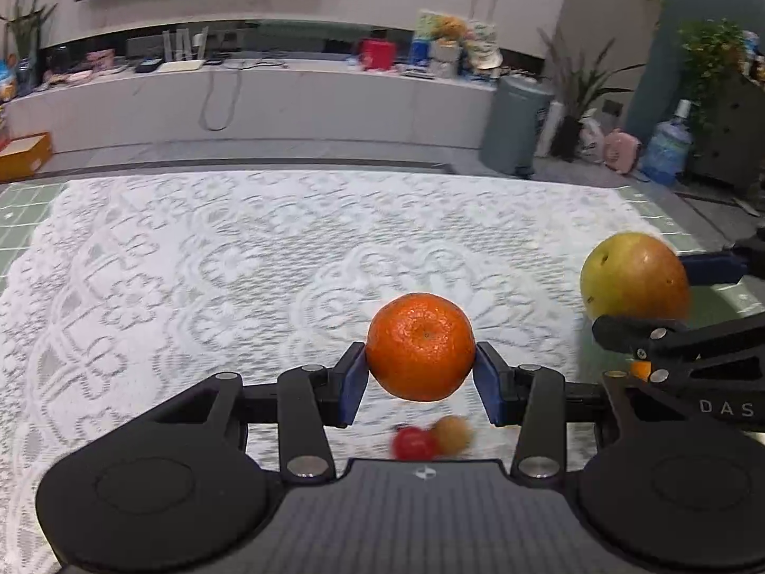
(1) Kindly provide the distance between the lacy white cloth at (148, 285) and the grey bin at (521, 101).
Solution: The distance is about 154.7 cm.
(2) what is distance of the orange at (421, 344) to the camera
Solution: 13.2 cm.
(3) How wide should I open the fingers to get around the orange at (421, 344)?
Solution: I'd say 3.9 cm.
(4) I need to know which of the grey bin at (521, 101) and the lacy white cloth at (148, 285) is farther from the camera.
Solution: The grey bin is deeper.
